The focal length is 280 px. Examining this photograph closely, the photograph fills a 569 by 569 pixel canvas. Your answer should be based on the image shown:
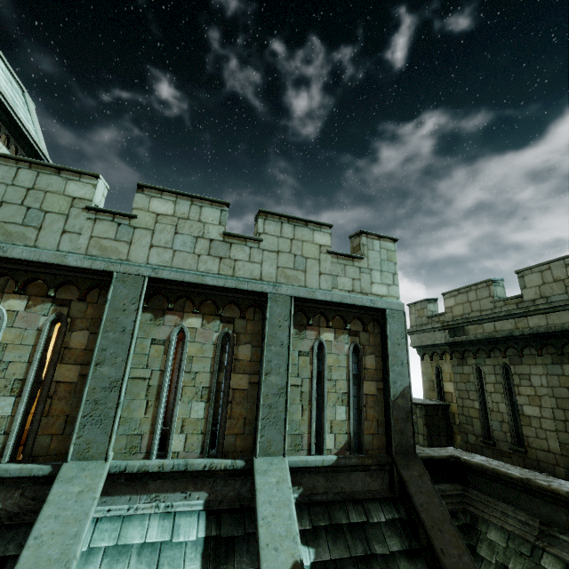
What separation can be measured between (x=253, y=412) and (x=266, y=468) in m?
1.04

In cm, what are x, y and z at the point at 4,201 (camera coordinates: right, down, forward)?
(-543, -162, 553)

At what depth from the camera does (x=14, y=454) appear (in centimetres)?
479

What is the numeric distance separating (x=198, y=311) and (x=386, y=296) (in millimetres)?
4839

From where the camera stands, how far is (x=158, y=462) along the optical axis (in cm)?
516

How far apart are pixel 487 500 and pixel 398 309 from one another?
4.47m

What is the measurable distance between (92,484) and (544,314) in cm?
1161

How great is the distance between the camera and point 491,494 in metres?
6.29

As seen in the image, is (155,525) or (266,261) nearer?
(155,525)

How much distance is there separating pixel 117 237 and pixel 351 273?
18.1ft

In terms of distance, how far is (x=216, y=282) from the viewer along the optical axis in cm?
629

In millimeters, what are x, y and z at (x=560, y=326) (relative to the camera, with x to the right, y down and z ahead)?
(7698, 1178, 7934)

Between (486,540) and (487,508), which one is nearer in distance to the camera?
(486,540)

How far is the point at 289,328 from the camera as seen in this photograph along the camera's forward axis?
21.4ft

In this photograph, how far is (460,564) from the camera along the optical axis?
196 inches

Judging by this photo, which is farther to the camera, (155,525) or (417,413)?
(417,413)

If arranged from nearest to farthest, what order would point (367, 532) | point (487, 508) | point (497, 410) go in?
point (367, 532) → point (487, 508) → point (497, 410)

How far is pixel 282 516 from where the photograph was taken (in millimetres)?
4863

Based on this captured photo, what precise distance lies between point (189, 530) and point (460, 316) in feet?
35.8

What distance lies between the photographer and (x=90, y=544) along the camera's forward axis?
441 cm

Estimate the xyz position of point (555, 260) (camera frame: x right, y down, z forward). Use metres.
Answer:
(7.87, -0.68, 8.27)

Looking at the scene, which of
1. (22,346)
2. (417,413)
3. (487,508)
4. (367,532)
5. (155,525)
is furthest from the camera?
(417,413)

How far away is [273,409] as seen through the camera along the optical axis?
233 inches
